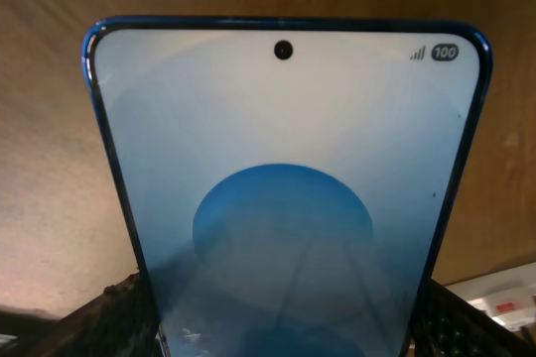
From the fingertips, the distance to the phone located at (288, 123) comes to 5.5 cm.
